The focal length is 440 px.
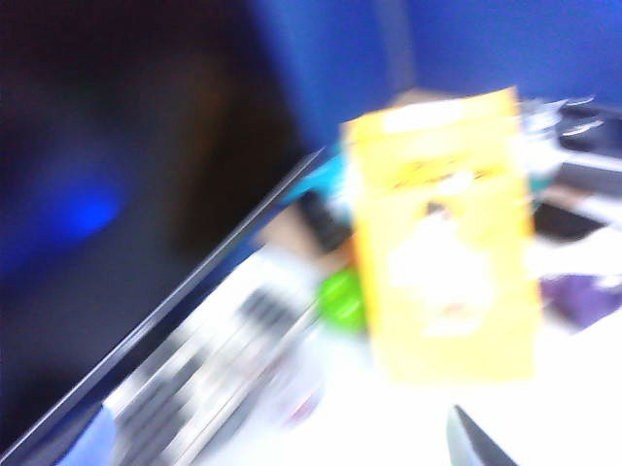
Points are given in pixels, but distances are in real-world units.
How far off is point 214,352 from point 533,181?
1.543ft

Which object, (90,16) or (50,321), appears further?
(50,321)

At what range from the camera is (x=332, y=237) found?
1.990ft

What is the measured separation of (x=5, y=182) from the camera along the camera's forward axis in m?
0.31

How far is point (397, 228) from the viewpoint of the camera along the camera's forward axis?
1.411 ft

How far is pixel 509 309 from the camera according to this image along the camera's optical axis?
0.42 metres

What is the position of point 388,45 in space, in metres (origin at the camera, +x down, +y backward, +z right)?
(-0.342, -0.800, 0.125)

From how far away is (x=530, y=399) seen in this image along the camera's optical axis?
468mm

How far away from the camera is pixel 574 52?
0.62 m

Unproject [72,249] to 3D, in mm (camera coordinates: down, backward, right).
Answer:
(12, -368, -204)

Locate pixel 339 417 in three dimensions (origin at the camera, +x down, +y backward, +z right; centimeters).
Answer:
(21.1, -50.8, 2.3)

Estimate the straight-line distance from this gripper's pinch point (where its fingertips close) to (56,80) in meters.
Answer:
0.32

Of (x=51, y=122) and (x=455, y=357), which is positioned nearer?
(x=51, y=122)

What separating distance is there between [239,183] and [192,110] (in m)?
0.10

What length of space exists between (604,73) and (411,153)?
392 mm

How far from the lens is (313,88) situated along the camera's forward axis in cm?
69.0

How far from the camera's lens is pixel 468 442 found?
8.2 centimetres

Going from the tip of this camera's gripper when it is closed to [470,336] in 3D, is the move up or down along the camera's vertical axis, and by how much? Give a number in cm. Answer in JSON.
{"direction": "down", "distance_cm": 6.1}

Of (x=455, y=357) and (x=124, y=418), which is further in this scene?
(x=124, y=418)

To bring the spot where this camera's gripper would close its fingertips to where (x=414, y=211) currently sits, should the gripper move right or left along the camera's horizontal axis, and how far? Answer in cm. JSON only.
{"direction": "right", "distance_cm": 10.1}

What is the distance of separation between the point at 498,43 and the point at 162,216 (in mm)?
578

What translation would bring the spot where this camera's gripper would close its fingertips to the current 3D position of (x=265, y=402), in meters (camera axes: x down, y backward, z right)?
(0.161, -0.428, -0.054)

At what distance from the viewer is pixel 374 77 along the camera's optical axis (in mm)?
804

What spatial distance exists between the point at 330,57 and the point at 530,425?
0.57 meters

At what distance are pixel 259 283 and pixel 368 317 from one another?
165mm

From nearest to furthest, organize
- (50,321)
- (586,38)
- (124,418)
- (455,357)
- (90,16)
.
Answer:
(90,16)
(50,321)
(455,357)
(124,418)
(586,38)

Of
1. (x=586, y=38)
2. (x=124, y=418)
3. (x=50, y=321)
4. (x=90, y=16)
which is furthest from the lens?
(x=586, y=38)
